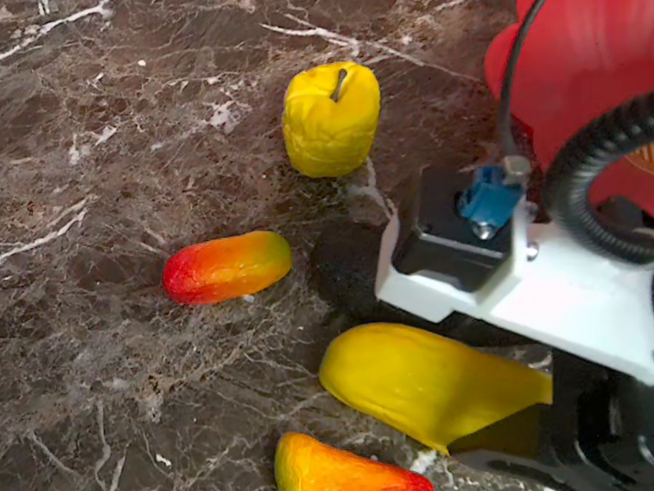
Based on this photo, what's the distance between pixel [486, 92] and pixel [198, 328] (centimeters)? approximately 27.3 centimeters
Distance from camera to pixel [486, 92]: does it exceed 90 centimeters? no
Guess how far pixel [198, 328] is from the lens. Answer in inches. approximately 14.3 inches
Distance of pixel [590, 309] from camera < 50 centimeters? yes
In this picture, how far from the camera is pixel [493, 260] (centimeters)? approximately 22.5 centimeters
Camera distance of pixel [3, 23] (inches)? approximately 17.6 inches
